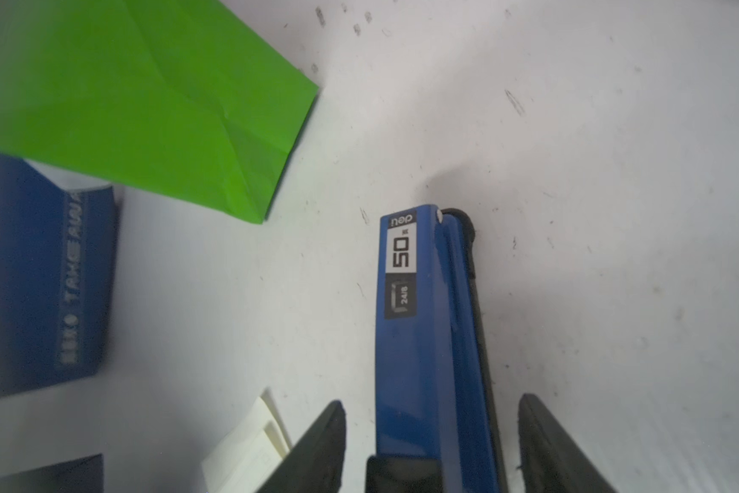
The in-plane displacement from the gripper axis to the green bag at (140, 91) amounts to 12.8 cm left and 8.8 cm up.
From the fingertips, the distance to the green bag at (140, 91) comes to 17.5 cm.
